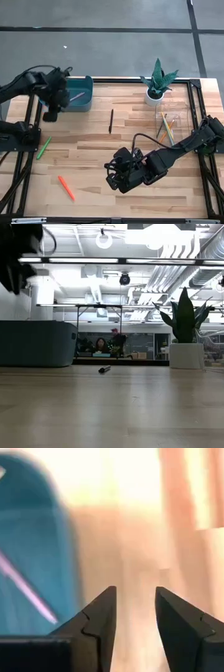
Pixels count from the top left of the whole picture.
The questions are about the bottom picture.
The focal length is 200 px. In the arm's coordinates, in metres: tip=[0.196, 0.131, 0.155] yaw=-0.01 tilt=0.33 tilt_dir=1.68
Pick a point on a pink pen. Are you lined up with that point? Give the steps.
Pink pen: pixel (20, 582)
Where the gripper would land: (133, 572)
Error right in the picture ≈ -0.160 m
Error up in the picture ≈ -0.014 m
Picture right, in the arm's axes = (cos(yaw), sin(yaw)) = (cos(-0.01), sin(-0.01)) = (1.000, -0.010)
Picture up, in the arm's axes = (-sin(yaw), cos(yaw)) = (0.010, 1.000)
Move = error right × picture right + error up × picture up = -0.160 × (1.000, -0.010) + (-0.014) × (0.010, 1.000) = (-0.160, -0.012) m
Goal = tip + move = (0.196, 0.131) + (-0.160, -0.012) = (0.036, 0.119) m
Distance to move = √((-0.160)² + (-0.012)²) = 0.160 m
Lined up (within 0.02 m)? 0.160 ≥ 0.02, so no
